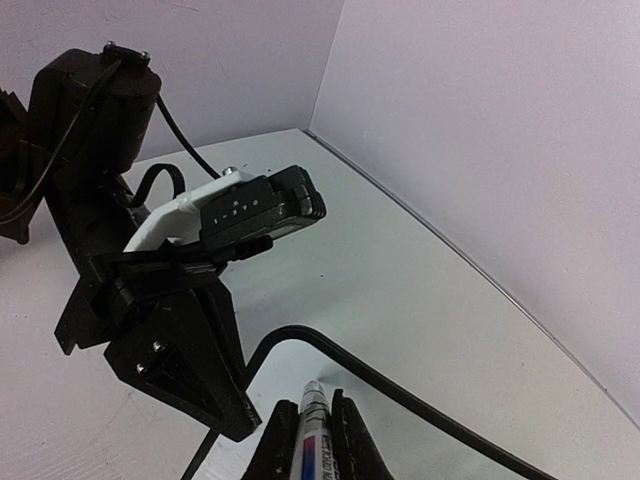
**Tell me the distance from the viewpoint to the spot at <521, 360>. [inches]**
The spot at <521, 360> lies at roughly 16.3 in from the camera.

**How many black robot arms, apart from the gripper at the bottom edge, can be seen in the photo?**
There is one black robot arm in view.

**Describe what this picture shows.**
A black robot arm with a camera on a white mount reaches over a white surface with a black cable on it, while the gripper at the bottom edge holds a slim, pale, pen-like object.

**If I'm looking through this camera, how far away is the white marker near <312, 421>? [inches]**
Looking through the camera, the white marker near <312, 421> is about 3.2 in away.

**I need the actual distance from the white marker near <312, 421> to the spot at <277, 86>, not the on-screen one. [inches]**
The distance separating the white marker near <312, 421> and the spot at <277, 86> is roughly 27.0 in.

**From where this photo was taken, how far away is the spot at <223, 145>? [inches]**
The spot at <223, 145> lies at roughly 24.9 in from the camera.

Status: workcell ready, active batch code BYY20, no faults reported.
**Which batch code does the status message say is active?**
The active batch code is BYY20.

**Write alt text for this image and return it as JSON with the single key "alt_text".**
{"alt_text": "Wrist-camera view of a black robot arm above a white surface, with a black cable and pale walls behind."}

